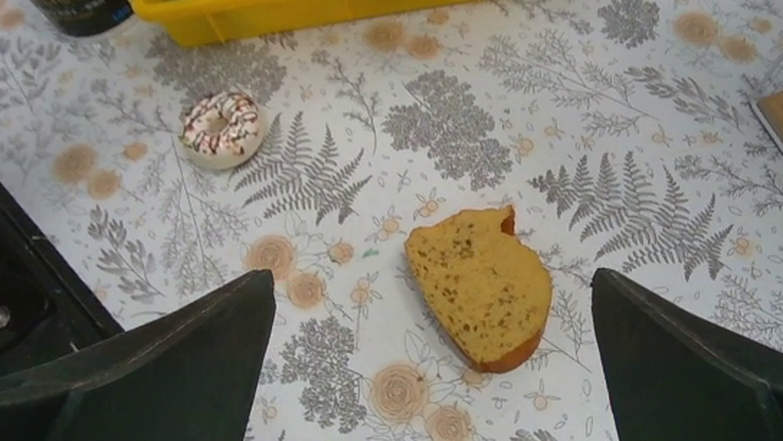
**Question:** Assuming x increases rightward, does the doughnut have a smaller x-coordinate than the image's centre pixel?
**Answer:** yes

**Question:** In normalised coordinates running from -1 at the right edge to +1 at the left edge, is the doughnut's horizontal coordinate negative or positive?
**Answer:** positive

